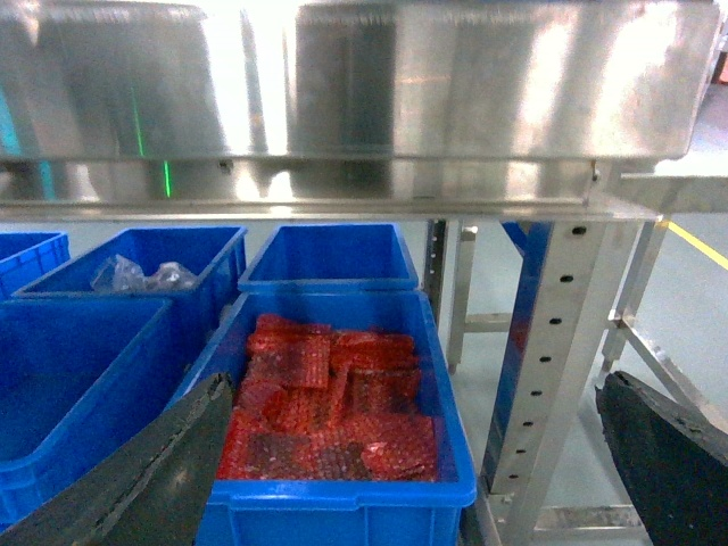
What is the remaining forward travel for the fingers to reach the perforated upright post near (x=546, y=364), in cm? Approximately 29 cm
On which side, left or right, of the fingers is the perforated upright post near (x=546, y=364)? Right
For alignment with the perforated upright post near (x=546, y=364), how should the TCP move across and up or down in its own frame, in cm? 17 cm to the right and 25 cm down
